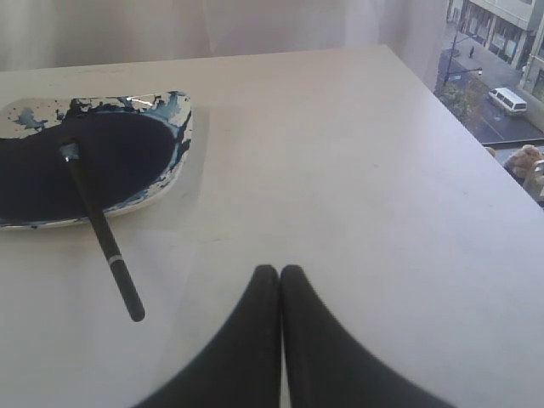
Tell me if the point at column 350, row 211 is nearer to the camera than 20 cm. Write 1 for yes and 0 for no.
0
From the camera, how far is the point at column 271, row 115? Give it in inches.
20.8 in
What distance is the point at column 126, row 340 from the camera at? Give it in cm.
28.1 cm
